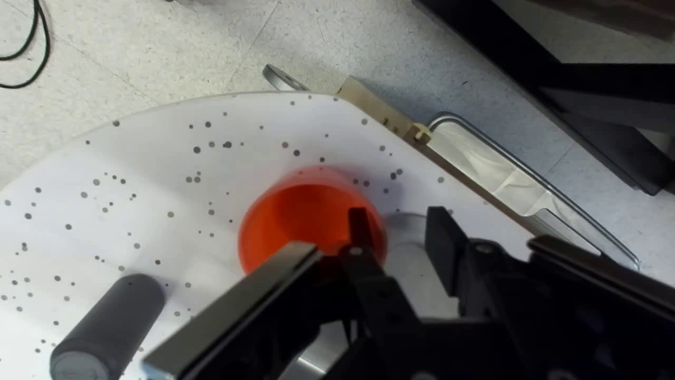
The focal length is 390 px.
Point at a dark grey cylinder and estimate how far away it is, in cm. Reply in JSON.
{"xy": [92, 355], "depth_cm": 14.9}
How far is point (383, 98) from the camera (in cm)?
73.2
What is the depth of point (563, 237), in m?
0.338
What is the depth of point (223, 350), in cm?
8.1
